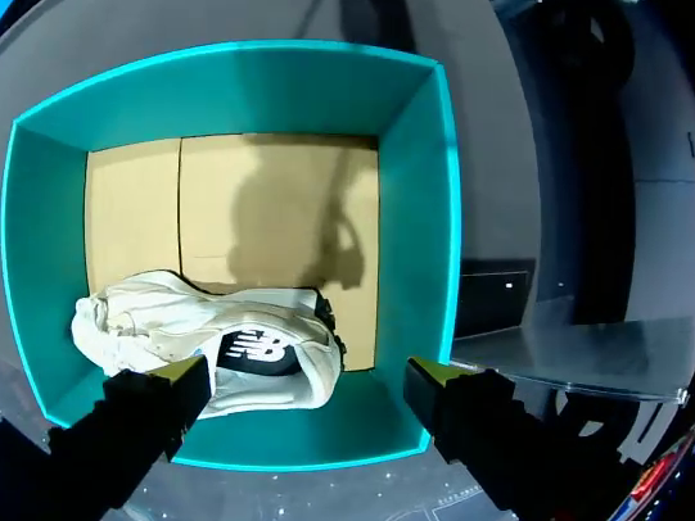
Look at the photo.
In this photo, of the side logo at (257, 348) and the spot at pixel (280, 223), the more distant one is the spot at pixel (280, 223).
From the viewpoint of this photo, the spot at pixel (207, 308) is 7.6 in away.
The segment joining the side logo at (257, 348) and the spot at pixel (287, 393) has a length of 2.0 in.
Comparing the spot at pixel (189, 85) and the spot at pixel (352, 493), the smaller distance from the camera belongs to the spot at pixel (189, 85).
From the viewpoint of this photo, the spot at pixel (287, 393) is 7.8 in away.
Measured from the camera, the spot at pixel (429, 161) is 7.1 in away.
